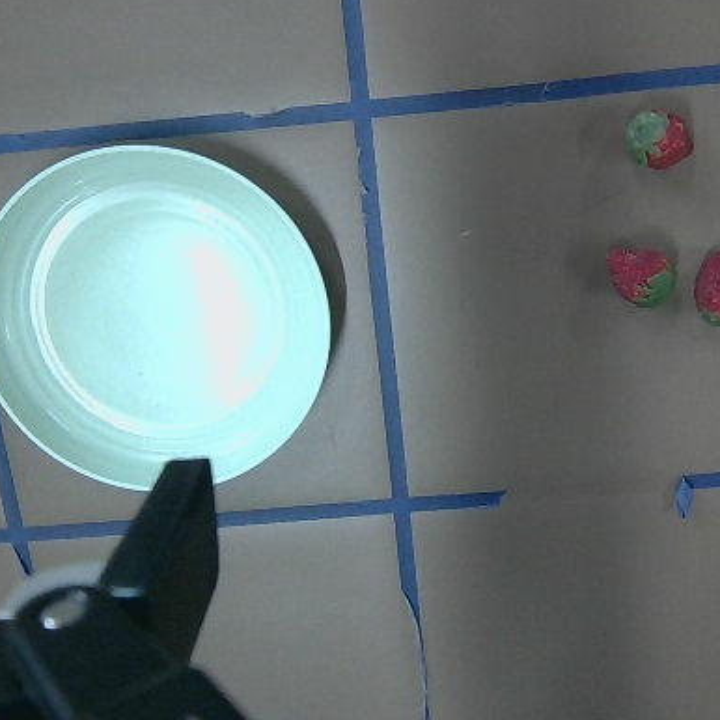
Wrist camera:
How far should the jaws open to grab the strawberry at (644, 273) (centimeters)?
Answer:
3
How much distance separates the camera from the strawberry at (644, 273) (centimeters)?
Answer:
46
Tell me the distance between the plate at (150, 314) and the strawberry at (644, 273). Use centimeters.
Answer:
27
